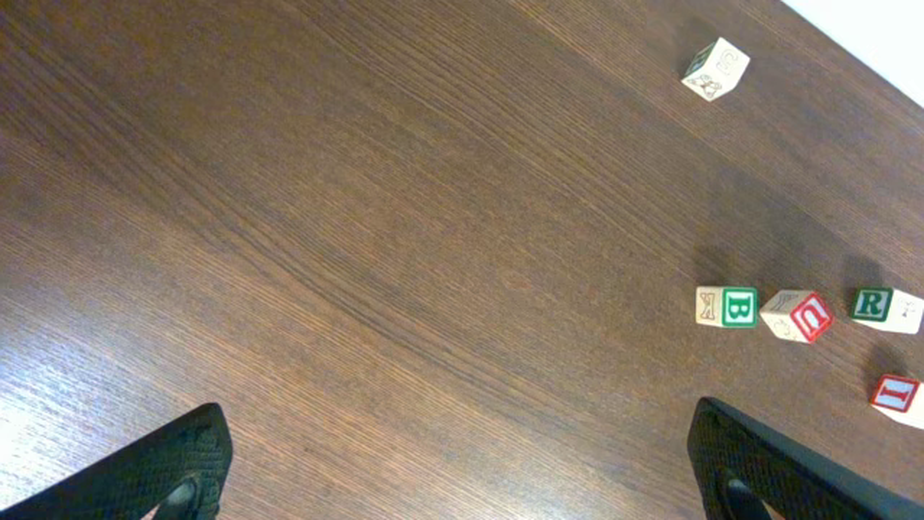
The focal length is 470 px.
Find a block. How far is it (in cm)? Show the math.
Position in the image: (713, 74)
Endpoints: (696, 55), (737, 85)
Size in pixels = sqrt((737 - 696)^2 + (85 - 55)^2) = 51 px
Physical size ≈ 3.9 cm
Distance from the camera = focal length * physical size / size in pixels = 470 * 3.9 / 51 = 35.9 cm
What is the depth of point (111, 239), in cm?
31.6
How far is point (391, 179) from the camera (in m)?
0.345
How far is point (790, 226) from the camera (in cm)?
39.5
